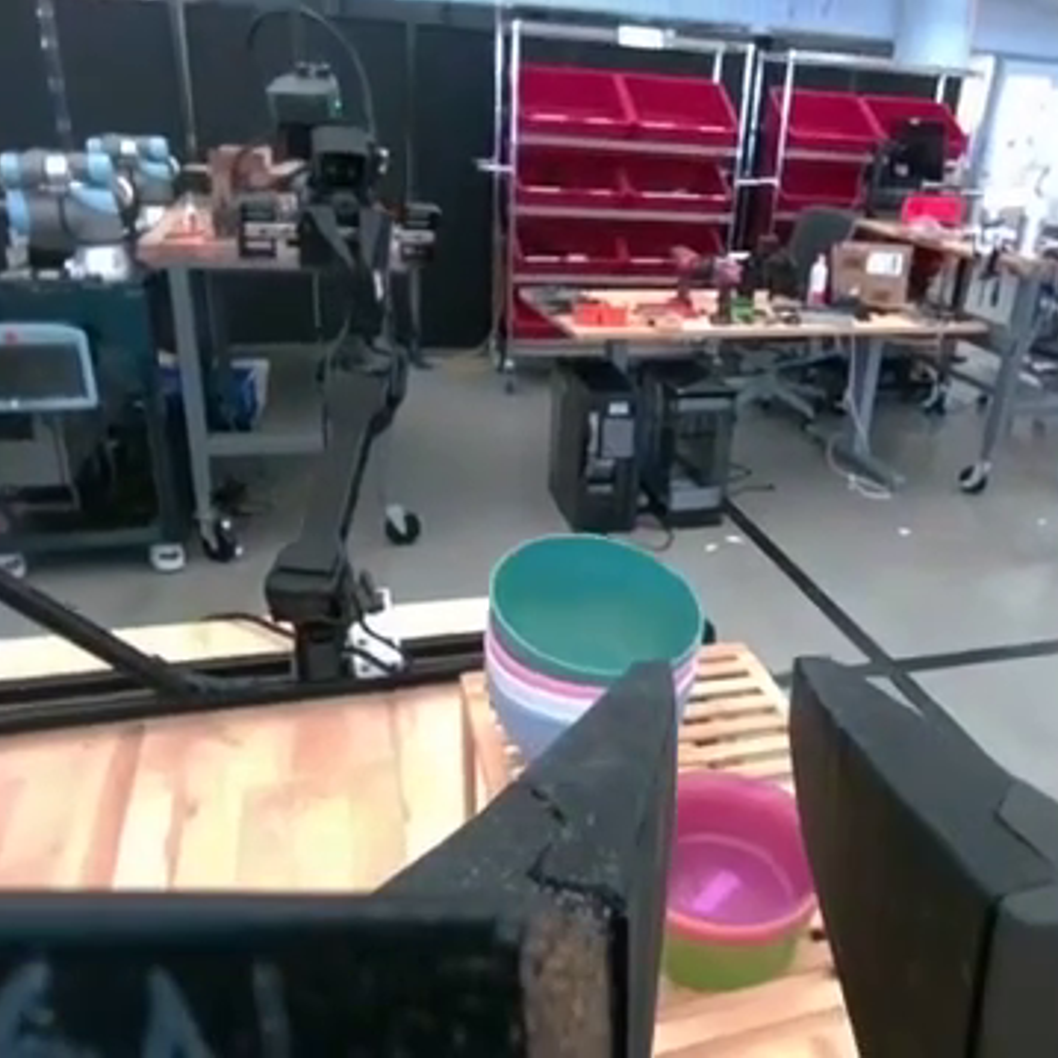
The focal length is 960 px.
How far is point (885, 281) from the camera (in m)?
3.879
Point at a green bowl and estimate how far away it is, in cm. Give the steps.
Pixel: (593, 614)
Opposite edges: (490, 610), (699, 610)
Apparent span = 699 − 490 = 209 px
Actual span ≈ 14.5 cm
Depth = focal length × actual span ÷ apparent span = 960 × 14.5 ÷ 209 = 66.6 cm
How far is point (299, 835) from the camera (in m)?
0.831
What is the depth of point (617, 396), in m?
3.381
